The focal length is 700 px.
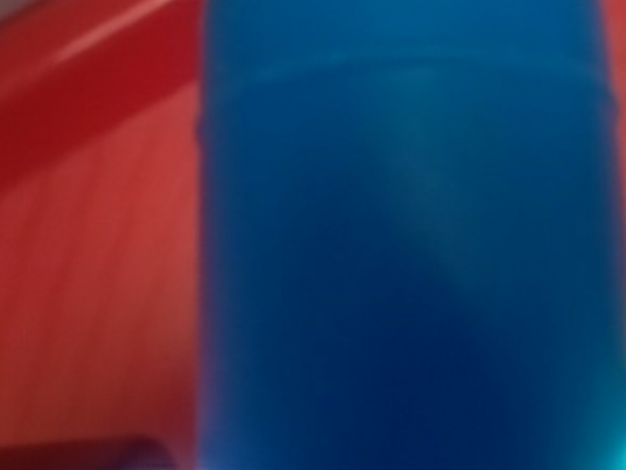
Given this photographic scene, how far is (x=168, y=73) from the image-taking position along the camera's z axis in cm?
11.8

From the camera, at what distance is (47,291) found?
124 mm

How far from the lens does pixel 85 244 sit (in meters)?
0.124

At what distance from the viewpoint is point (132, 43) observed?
0.110 meters

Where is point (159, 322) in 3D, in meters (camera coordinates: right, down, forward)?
(-0.026, 0.015, 0.123)

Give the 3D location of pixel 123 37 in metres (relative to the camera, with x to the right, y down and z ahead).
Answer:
(-0.028, -0.030, 0.108)

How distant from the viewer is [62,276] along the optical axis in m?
0.124

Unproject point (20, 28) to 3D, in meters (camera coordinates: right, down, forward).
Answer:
(-0.043, -0.030, 0.107)

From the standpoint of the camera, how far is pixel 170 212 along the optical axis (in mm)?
122

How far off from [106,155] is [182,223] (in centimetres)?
1.7

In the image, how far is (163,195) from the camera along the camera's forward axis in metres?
0.122

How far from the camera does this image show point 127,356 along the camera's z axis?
0.123 m

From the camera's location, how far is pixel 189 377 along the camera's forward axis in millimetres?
123
